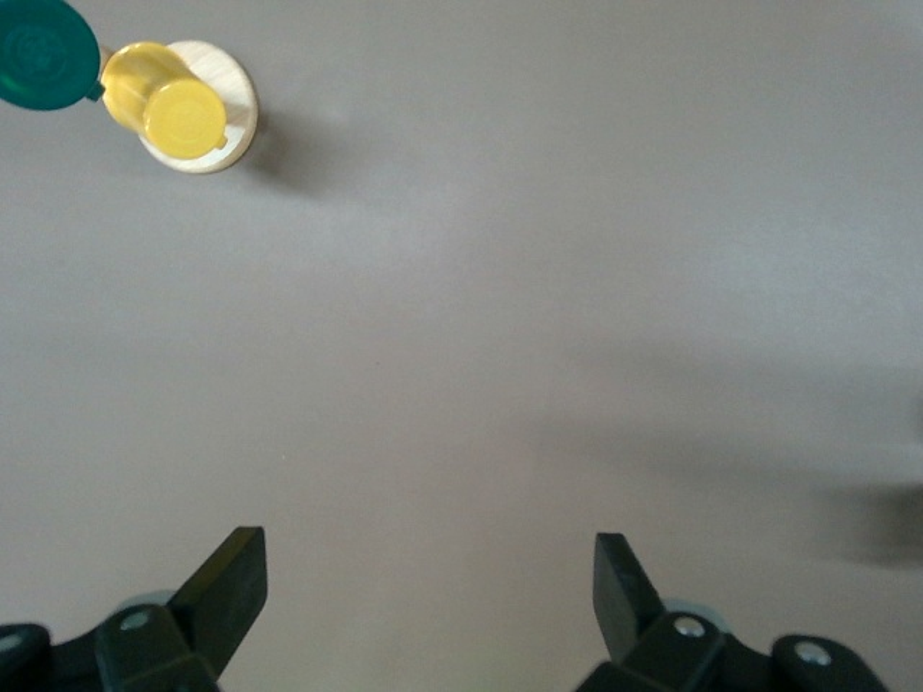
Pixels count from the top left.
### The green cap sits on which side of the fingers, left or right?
Left.

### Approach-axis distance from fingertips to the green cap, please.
Approx. 18.8 cm.

